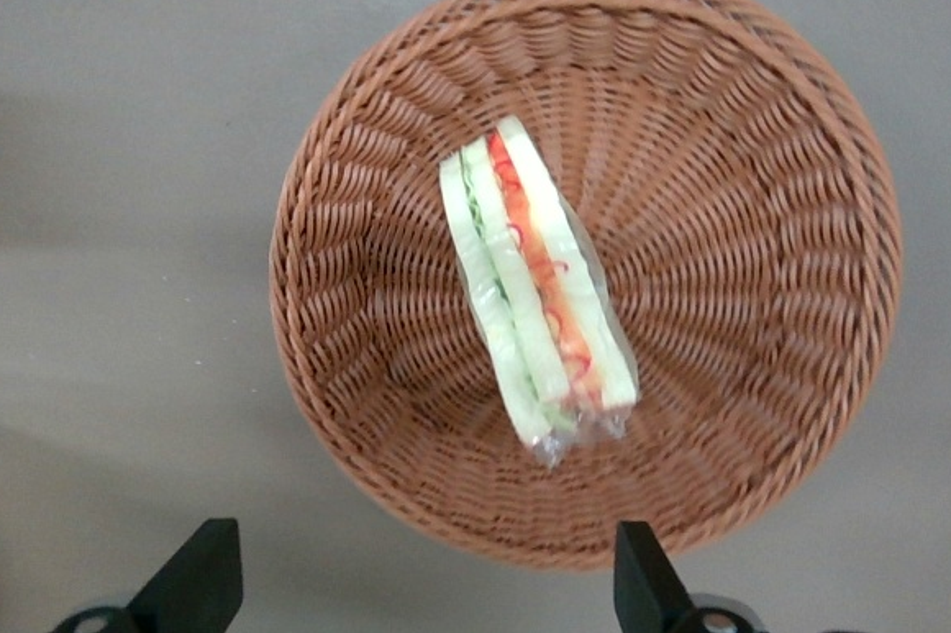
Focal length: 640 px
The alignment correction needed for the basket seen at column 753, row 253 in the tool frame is 15.5 centimetres to the right and 6.2 centimetres up.
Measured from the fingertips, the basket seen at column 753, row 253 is 24.3 centimetres away.
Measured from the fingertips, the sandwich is 11.4 centimetres away.
